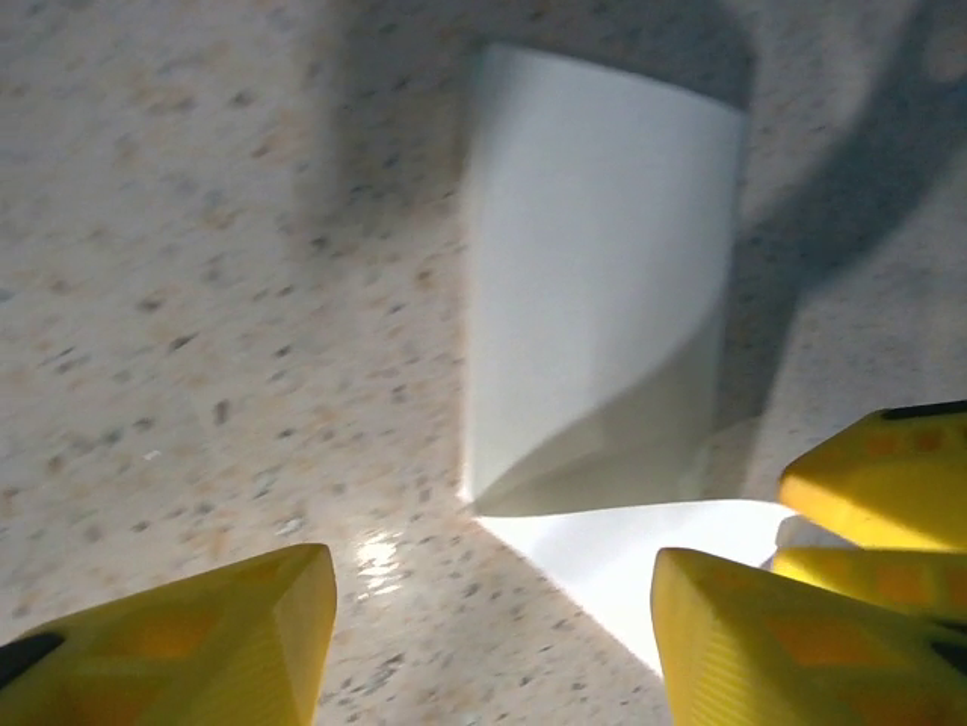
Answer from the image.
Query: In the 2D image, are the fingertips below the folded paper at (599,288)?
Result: yes
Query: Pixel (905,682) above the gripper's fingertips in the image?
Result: no
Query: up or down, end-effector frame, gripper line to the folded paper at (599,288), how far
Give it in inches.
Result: 0.8 inches up
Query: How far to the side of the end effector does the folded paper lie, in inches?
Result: 1.1 inches to the right
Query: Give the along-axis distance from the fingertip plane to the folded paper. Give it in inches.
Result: ~3.1 inches
